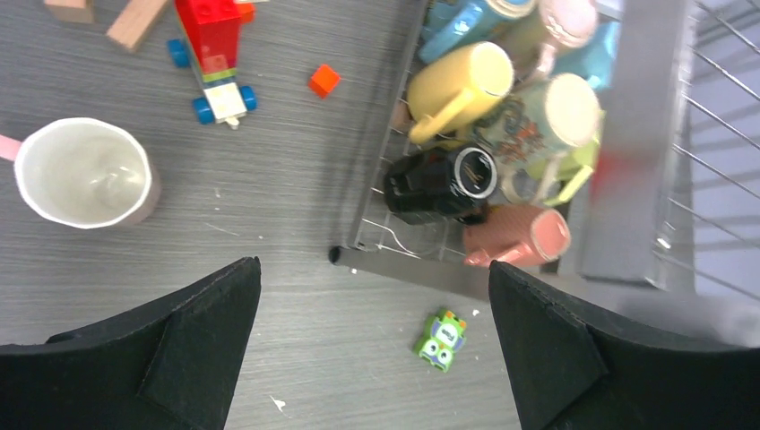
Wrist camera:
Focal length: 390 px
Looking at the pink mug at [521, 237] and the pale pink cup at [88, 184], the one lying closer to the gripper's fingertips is the pink mug.
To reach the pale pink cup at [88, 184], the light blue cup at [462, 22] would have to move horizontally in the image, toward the left.
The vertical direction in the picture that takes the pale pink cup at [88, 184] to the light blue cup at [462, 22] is up.
